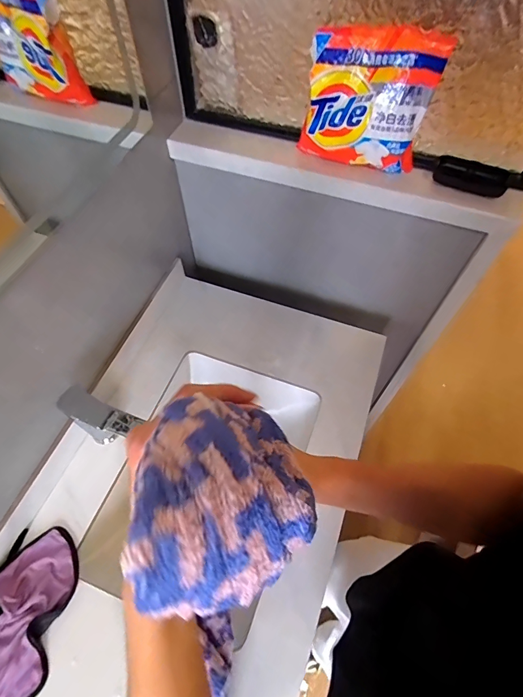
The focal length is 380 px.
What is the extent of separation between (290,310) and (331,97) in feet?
1.36

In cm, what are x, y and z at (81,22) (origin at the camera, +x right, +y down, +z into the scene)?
(-30.1, -54.3, 63.3)

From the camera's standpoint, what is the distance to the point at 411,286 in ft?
2.56

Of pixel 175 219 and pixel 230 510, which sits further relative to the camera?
pixel 175 219

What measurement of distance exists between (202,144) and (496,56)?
1.517ft

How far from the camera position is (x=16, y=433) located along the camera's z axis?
599mm

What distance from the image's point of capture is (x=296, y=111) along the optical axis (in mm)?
641

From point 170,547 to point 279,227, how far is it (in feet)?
2.31

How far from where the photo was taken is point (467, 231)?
2.038ft

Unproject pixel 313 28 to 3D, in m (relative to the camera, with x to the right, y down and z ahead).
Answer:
(0.072, -0.449, 0.531)

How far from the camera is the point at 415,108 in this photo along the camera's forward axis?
55.1 cm

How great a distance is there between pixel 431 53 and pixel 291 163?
0.800 ft

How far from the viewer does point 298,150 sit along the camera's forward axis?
2.164 feet

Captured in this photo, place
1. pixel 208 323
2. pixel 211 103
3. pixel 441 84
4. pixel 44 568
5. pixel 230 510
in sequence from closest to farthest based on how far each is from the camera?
pixel 230 510
pixel 441 84
pixel 44 568
pixel 211 103
pixel 208 323

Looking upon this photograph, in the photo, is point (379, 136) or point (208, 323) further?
point (208, 323)

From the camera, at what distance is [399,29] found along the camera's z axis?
1.598 feet

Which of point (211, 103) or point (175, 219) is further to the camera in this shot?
point (175, 219)

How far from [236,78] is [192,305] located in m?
0.42

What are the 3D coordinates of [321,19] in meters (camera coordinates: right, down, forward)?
(0.081, -0.446, 0.515)

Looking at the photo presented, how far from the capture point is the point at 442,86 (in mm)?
534

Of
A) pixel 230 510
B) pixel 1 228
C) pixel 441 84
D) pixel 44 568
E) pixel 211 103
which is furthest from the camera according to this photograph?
pixel 1 228

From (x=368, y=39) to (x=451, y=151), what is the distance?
0.706 feet

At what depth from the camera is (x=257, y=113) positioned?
0.67m
